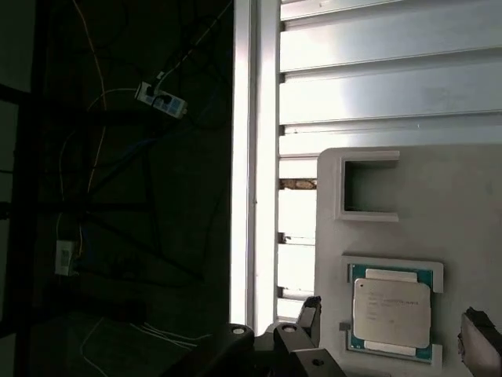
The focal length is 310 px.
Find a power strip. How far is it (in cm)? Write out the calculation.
Location: (166, 102)
Edge pixels: (157, 109), (166, 91)
Size in the image = sqrt((166 - 157)**2 + (109 - 91)**2) = 20 px
Actual size ~ 7.3 cm
Distance = focal length * actual size / size in the image = 310 * 7.3 / 20 = 113.2 cm
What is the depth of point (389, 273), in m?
0.18
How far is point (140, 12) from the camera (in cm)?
121.7
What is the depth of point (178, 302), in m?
1.12
